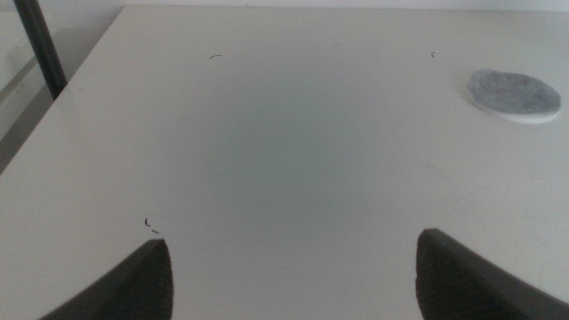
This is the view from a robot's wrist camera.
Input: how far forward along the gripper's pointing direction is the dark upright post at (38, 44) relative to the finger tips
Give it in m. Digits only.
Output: 0.292
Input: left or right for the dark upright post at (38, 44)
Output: left
